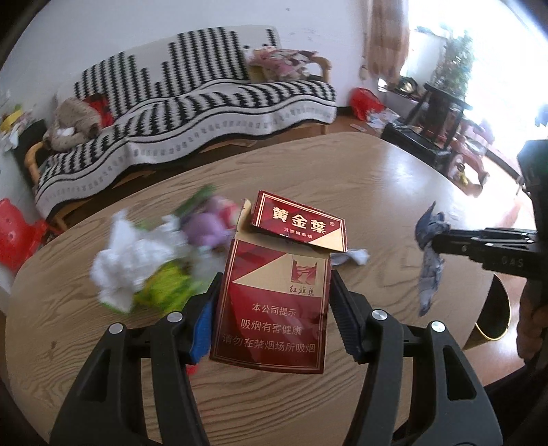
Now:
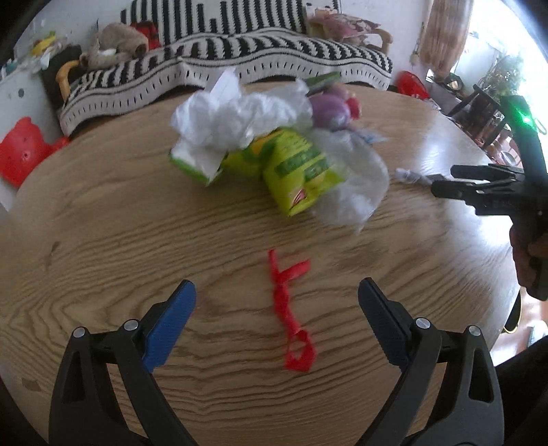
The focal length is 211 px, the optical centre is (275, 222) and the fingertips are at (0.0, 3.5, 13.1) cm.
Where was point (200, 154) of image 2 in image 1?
[117, 295]
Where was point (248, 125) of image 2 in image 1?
[136, 274]
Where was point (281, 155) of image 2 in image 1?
[157, 297]
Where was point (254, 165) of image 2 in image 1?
[148, 302]
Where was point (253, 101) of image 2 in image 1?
[132, 255]
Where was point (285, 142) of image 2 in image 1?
[161, 284]
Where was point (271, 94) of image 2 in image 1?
[151, 238]
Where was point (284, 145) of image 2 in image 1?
[159, 288]
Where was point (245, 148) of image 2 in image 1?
[139, 290]
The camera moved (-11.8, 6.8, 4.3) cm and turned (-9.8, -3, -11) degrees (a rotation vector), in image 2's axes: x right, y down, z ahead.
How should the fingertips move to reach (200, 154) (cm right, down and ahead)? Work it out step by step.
Same point in image 1: (117, 295)
Lens distortion: too large to triangulate
Estimated depth ≈ 14.8 cm
Right of the camera ≈ -5.7 cm
Down from the camera ≈ -5.2 cm
From the fingertips = (right, down, depth) - fingertips = (-5.7, -5.2, 14.8) - (0.0, 3.5, 13.1) = (-5.7, -8.7, 1.7) cm
Between the fingers? no
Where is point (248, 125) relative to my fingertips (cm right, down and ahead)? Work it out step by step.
Same point in image 1: (136, 274)
Lens distortion: too large to triangulate
Estimated depth ≈ 14.7 cm
Right of the camera ≈ -2.0 cm
Down from the camera ≈ -7.3 cm
From the fingertips = (right, down, depth) - fingertips = (-2.0, -7.3, 14.7) - (0.0, 3.5, 13.1) = (-2.0, -10.8, 1.6) cm
Between the fingers? no
